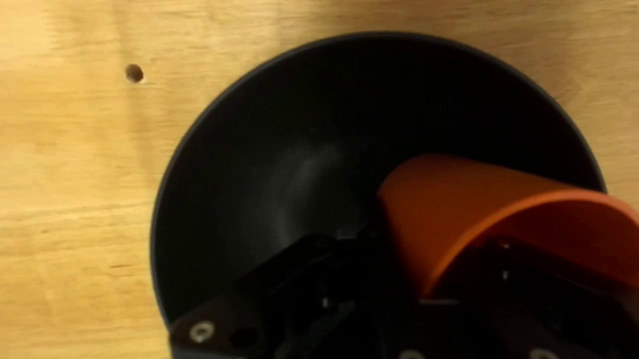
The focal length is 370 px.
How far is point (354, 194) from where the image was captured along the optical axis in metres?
0.20

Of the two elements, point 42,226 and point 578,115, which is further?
point 42,226

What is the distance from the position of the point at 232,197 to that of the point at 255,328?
9.1 cm

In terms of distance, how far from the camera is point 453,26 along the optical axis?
18.5 centimetres

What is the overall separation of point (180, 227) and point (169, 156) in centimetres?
8.0

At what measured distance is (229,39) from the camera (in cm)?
19.3

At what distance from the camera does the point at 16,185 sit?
0.716ft

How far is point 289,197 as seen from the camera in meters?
0.20

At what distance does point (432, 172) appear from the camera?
0.15 meters

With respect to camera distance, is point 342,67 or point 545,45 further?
point 545,45

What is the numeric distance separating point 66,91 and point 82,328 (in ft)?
0.49

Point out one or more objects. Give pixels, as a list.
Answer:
- orange cup (465, 192)

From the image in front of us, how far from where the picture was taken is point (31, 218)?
0.22 m

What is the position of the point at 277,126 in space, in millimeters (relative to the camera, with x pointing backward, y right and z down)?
(-163, -19, -24)

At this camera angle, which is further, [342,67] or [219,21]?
[219,21]

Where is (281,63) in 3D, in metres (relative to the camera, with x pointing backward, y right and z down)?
(-0.121, -0.013, -0.039)

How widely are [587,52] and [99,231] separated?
11.25 inches

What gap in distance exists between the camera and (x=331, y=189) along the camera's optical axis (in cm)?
19.8
